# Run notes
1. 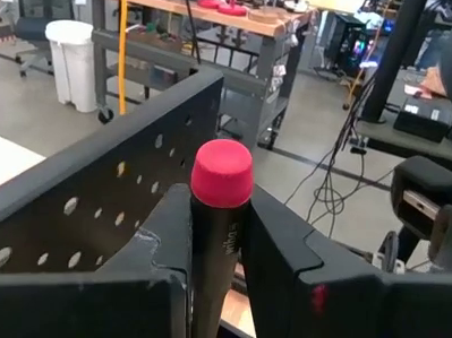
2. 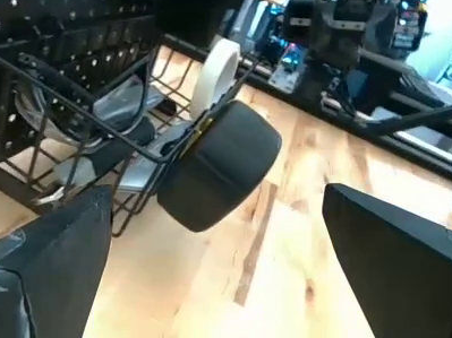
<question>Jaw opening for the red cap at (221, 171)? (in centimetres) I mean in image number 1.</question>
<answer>1.5 cm</answer>
